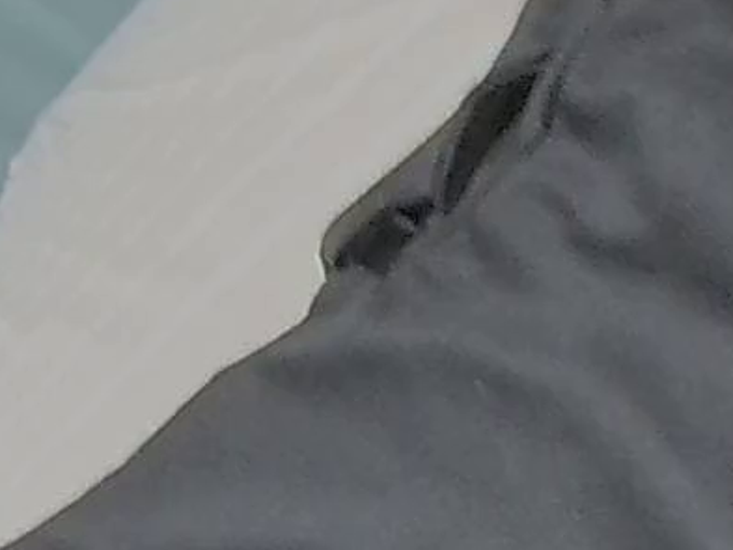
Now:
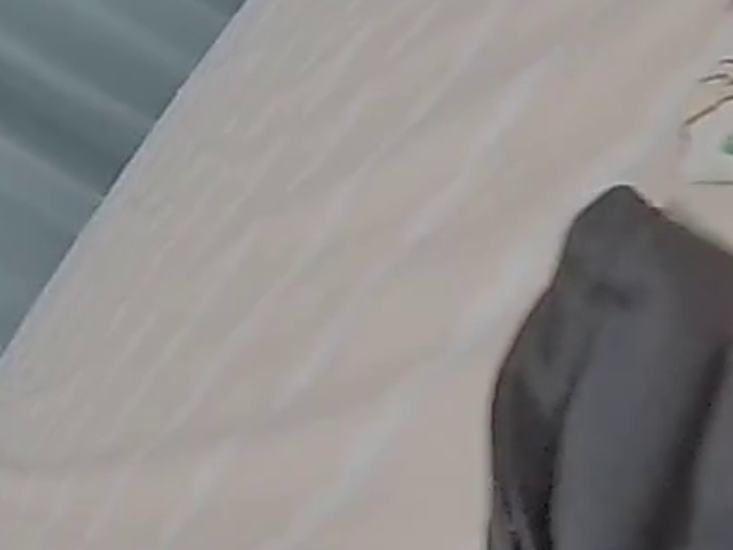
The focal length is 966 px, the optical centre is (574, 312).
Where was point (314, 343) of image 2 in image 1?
out of view
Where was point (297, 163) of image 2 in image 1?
out of view
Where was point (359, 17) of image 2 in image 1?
out of view
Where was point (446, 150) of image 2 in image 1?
out of view
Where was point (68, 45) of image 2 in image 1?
out of view
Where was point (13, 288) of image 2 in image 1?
out of view
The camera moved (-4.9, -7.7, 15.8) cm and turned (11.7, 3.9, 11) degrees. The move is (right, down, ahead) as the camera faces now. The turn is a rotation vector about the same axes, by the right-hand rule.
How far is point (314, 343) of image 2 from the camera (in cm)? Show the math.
Match in image 1: out of view, so can't triangulate
Estimated depth: about 36.1 cm
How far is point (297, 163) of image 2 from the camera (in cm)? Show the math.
Match in image 1: out of view, so can't triangulate
Estimated depth: about 50.1 cm
